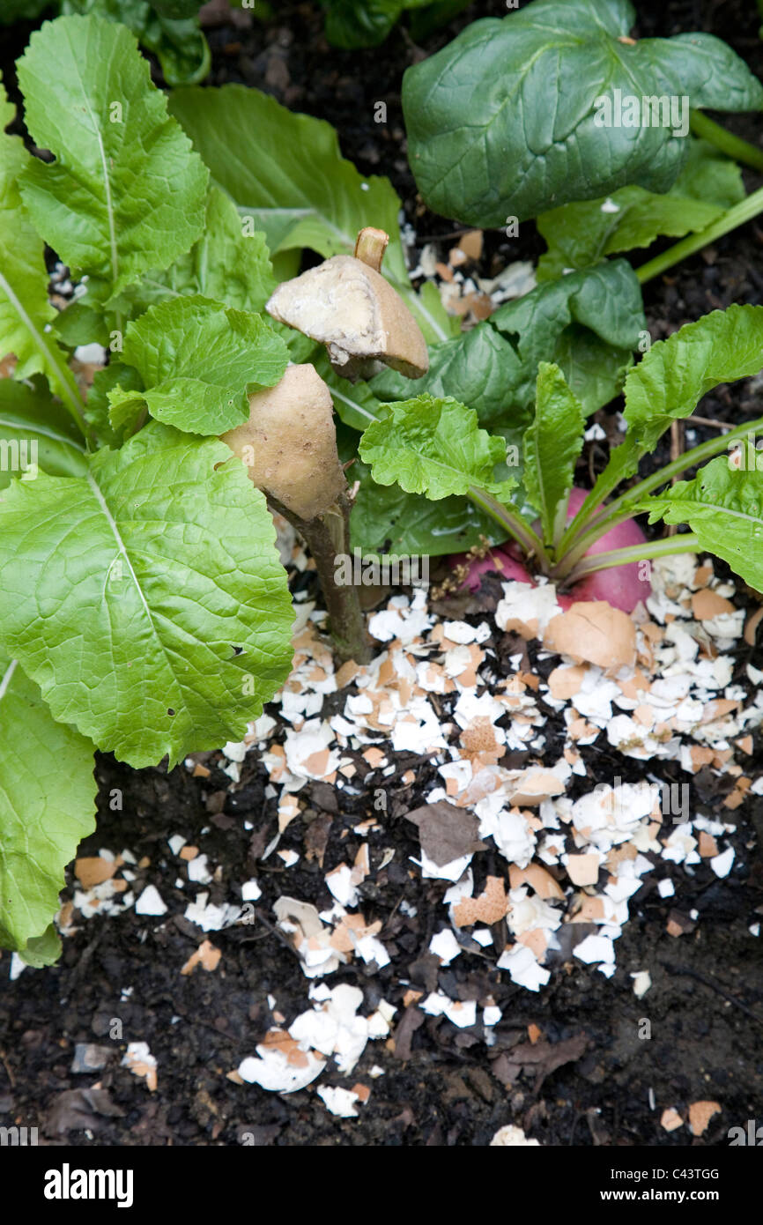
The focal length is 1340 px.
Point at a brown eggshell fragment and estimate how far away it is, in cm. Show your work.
Position in the image: (594, 636)
Endpoints: (548, 625), (634, 646)
Span in pixels = √((634 - 548)² + (646 - 625)²) = 89 px
Actual span ≈ 2.8 cm
Distance from the camera = focal length · actual span / span in pixels = 1340 · 2.8 / 89 = 42.2 cm
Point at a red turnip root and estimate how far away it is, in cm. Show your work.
Position in the image: (588, 587)
Endpoints: (451, 562), (647, 570)
Span in pixels = √((647 - 451)² + (570 - 562)²) = 196 px
Actual span ≈ 6.3 cm
Distance from the camera = focal length · actual span / span in pixels = 1340 · 6.3 / 196 = 43.1 cm
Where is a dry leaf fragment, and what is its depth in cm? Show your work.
Position in the image: (446, 832)
Endpoints: (409, 812), (484, 849)
Span in pixels = √((484 - 409)² + (849 - 812)²) = 84 px
Actual span ≈ 2.6 cm
Distance from the camera = focal length · actual span / span in pixels = 1340 · 2.6 / 84 = 41.5 cm
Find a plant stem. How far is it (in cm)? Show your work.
Position in the image: (335, 594)
Endpoints: (317, 515), (358, 663)
Span in pixels = √((358 - 317)² + (663 - 515)²) = 154 px
Actual span ≈ 4.5 cm
Distance from the camera = focal length · actual span / span in pixels = 1340 · 4.5 / 154 = 39.2 cm
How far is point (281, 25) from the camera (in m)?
0.49
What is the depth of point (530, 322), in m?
0.42
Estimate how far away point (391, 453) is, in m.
0.38
